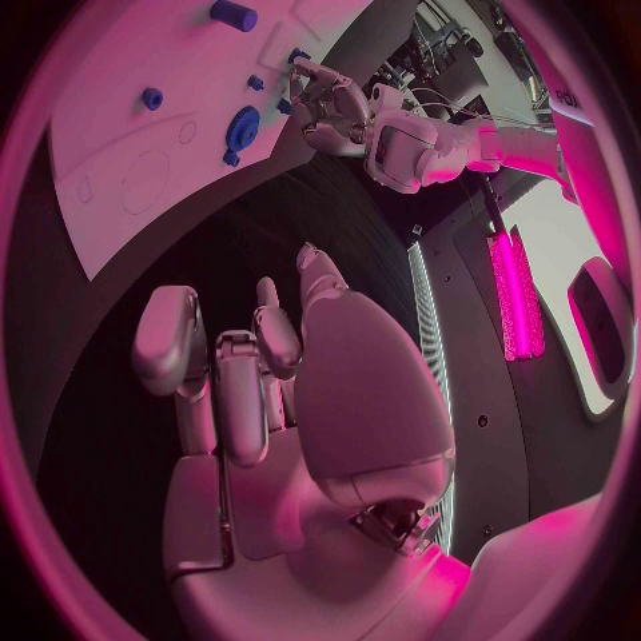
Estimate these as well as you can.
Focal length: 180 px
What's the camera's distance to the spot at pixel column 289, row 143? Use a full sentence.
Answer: The camera is separated from the spot at pixel column 289, row 143 by 404 millimetres.
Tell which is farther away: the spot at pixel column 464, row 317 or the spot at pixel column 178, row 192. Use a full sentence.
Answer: As for the spot at pixel column 464, row 317 and the spot at pixel column 178, row 192, the farther away is the spot at pixel column 464, row 317.
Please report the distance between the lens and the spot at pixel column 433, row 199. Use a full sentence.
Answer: From where the picture was taken, the spot at pixel column 433, row 199 is about 2136 millimetres away.
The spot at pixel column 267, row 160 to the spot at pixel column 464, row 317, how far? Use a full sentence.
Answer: Measured point to point, the spot at pixel column 267, row 160 and the spot at pixel column 464, row 317 are 1786 millimetres apart.
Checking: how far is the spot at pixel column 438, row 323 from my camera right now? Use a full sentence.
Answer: The spot at pixel column 438, row 323 sits 1534 millimetres from the camera.
